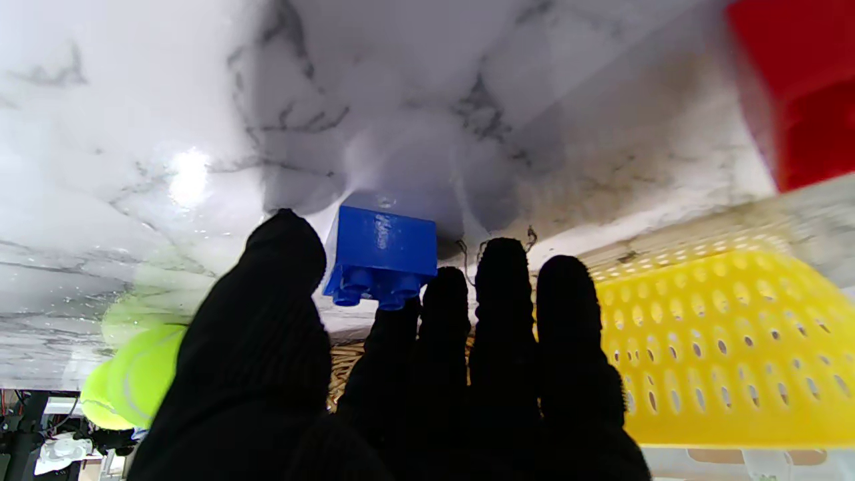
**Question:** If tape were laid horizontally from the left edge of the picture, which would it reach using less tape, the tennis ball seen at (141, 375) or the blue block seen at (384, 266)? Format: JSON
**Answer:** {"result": "the tennis ball"}

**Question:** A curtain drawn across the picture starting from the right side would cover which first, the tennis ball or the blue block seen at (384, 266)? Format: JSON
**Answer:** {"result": "the blue block"}

